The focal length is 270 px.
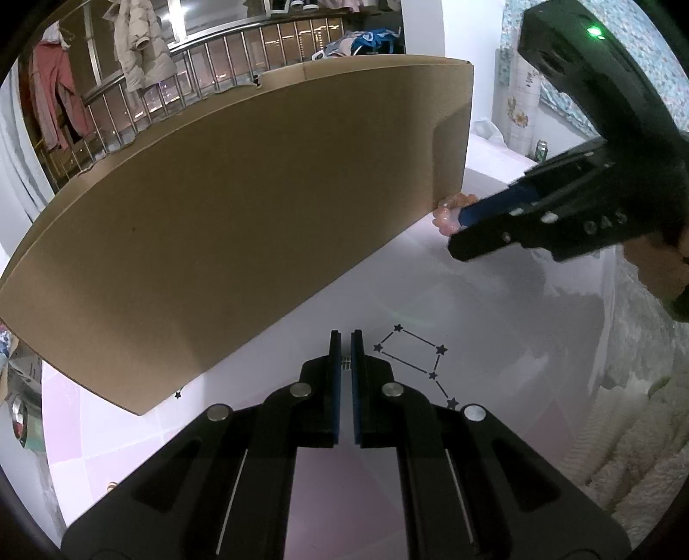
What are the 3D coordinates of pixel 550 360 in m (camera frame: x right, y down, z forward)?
(0.111, 0.046, 0.108)

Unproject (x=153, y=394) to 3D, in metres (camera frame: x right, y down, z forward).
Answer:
(-0.108, 0.066, 0.107)

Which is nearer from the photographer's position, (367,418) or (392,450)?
(367,418)

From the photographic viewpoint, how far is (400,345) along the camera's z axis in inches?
5.05

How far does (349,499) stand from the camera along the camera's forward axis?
0.268 feet

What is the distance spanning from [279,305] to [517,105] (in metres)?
1.572

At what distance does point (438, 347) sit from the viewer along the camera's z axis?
125 millimetres

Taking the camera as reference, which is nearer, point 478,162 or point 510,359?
point 510,359

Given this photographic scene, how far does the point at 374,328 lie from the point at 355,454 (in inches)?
2.57

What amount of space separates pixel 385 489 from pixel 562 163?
20.5 cm

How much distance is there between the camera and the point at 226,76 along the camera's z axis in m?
1.496

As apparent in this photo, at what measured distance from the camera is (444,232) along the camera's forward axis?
0.578 feet

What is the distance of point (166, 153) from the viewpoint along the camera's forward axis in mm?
61

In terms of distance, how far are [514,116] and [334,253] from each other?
5.047ft

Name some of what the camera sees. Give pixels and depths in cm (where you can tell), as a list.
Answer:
- box [259, 216]: 10.0 cm
- constellation [414, 353]: 12.4 cm
- green can [541, 151]: 104.7 cm
- bracelet [448, 211]

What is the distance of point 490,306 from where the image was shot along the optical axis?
13.6 centimetres

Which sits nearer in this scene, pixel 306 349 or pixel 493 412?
pixel 493 412

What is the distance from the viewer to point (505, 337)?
0.400 feet
